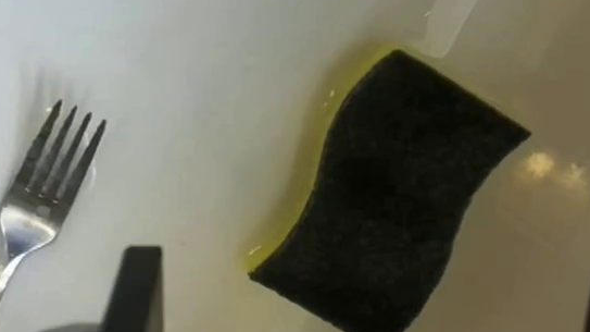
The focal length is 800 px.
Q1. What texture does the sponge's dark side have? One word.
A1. Rough

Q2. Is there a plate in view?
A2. No, there is no plate in view.

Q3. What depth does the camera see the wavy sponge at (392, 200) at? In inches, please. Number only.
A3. 13.4

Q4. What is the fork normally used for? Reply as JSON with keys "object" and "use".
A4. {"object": "fork", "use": "eating food"}

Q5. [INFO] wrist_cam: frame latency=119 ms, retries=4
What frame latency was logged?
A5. The logged frame latency was 119 ms.

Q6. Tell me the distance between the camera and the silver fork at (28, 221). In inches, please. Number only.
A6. 13.1

